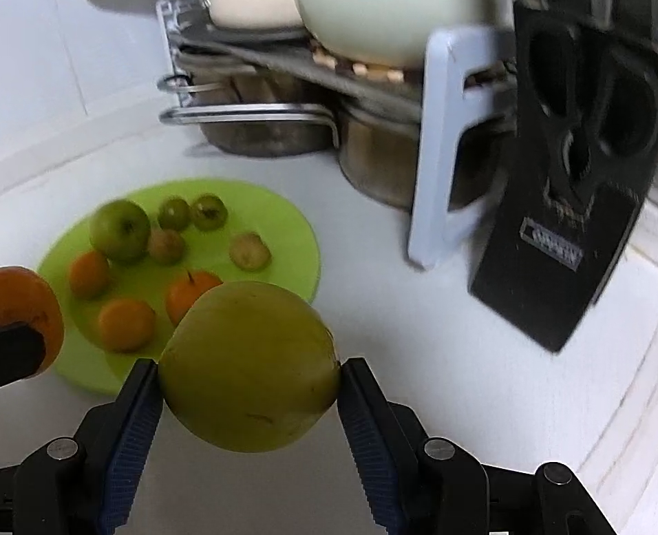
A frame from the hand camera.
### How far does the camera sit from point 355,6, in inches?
9

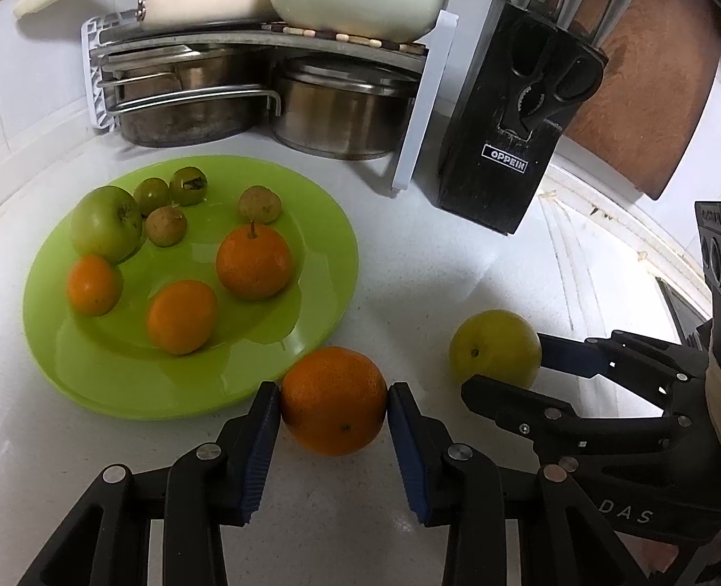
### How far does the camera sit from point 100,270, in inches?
5

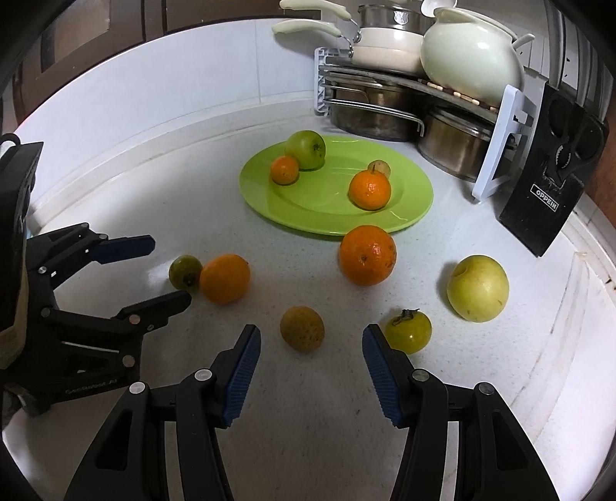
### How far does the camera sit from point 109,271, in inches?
7

